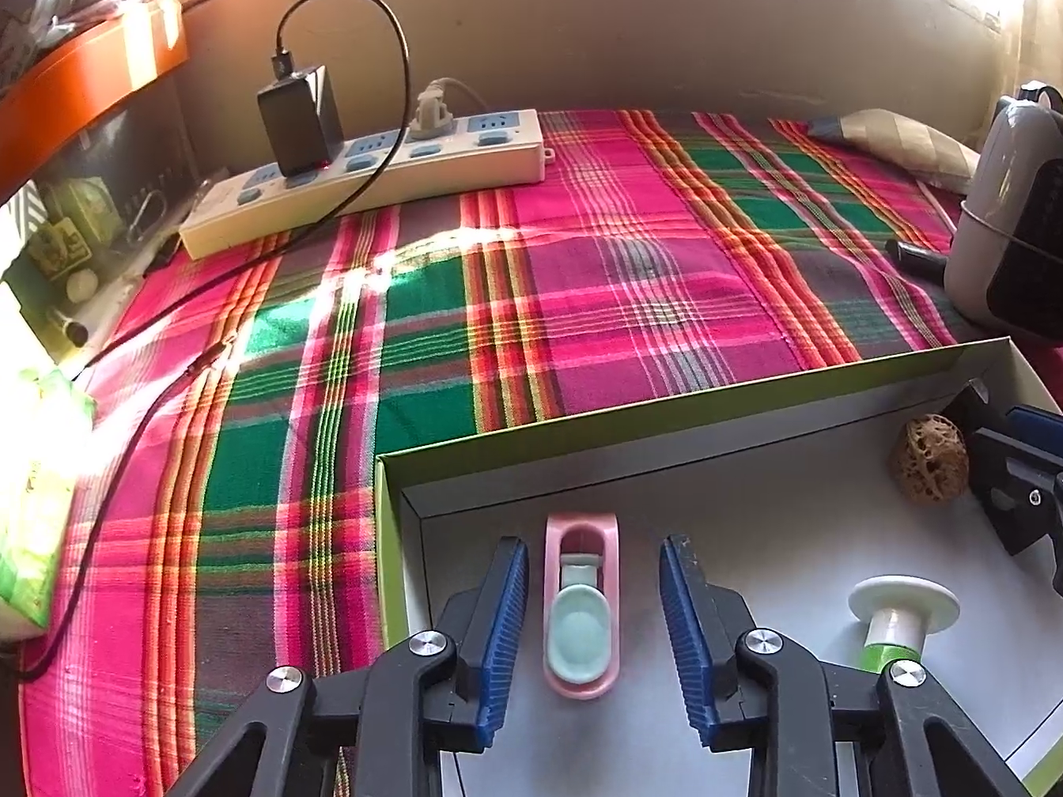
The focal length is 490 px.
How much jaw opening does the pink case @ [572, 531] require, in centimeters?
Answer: about 1.7 cm
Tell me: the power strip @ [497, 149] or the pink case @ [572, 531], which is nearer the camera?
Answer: the pink case
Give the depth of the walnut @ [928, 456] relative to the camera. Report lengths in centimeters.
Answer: about 12.9 cm
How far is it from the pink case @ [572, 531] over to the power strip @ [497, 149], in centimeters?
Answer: about 22.6 cm
